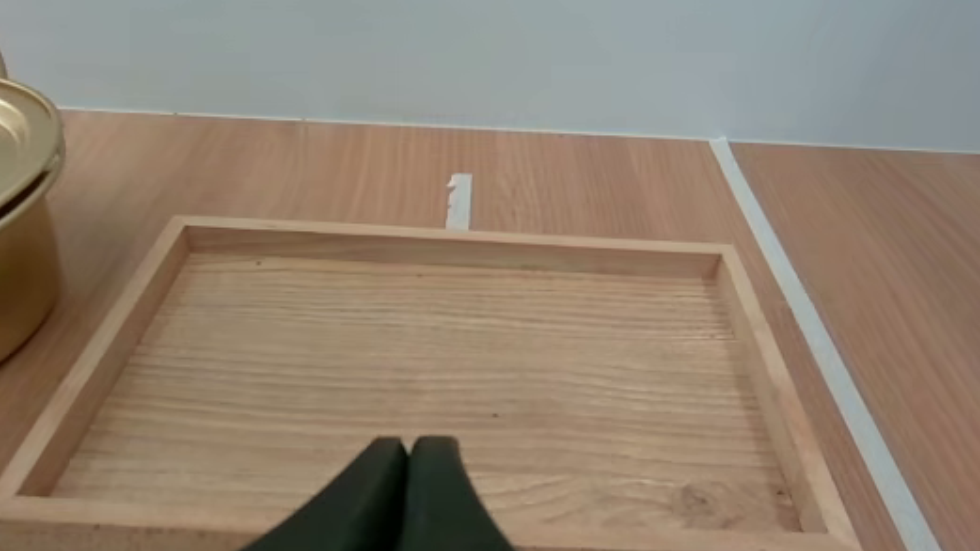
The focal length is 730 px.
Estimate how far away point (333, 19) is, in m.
0.42
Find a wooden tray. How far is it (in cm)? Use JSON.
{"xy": [610, 380], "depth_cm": 28.7}
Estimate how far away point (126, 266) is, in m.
0.34
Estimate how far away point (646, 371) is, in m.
0.29
